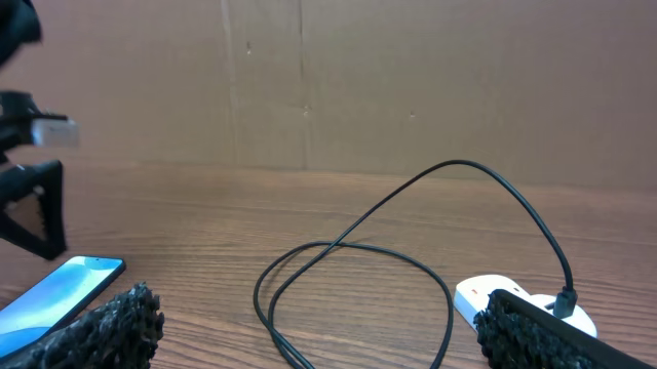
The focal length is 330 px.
Prompt: With 11 centimetres more along my pointing direction, would I still be short of the phone located at 51,303?
A. No
B. Yes
Response: B. Yes

Prompt: Need the left-right offset of the phone located at 51,303 wrt the fingertips.
A. 28 centimetres right
B. 28 centimetres left
Response: B. 28 centimetres left

